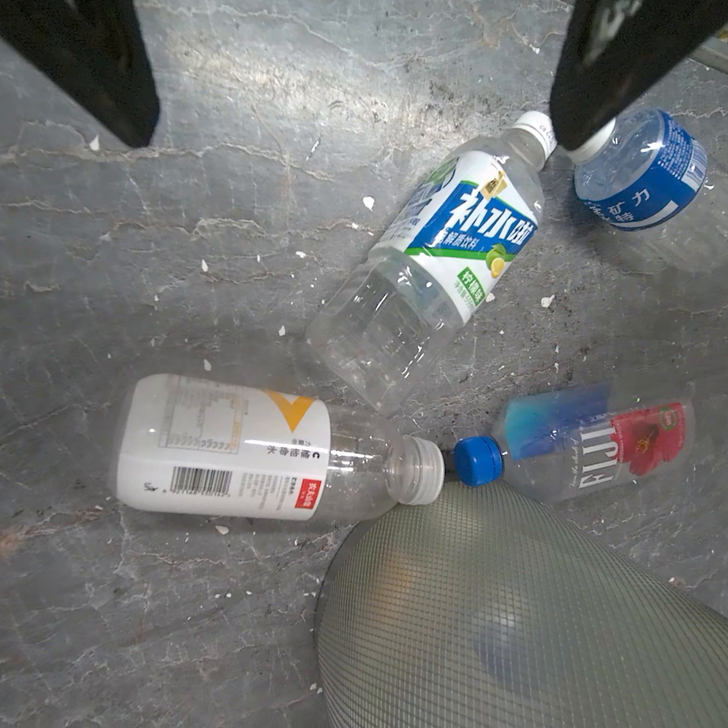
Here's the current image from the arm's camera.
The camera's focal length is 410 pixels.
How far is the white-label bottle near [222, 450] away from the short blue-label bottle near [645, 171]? 299mm
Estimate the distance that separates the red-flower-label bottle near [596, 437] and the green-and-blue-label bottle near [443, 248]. 160mm
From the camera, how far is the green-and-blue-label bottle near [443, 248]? 222mm
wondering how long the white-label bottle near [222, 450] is 186mm
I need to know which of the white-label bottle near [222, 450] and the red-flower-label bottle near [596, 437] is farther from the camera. the red-flower-label bottle
